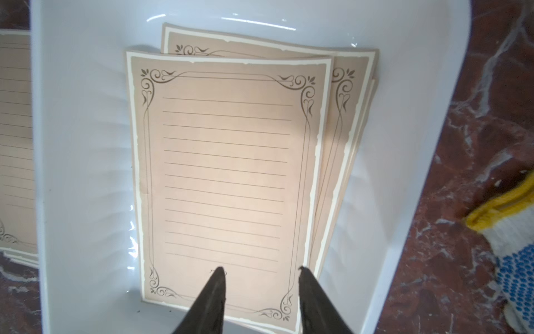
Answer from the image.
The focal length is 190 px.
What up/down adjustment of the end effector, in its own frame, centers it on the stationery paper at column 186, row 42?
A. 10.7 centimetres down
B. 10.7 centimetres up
B
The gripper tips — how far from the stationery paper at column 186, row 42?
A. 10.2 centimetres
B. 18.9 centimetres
B
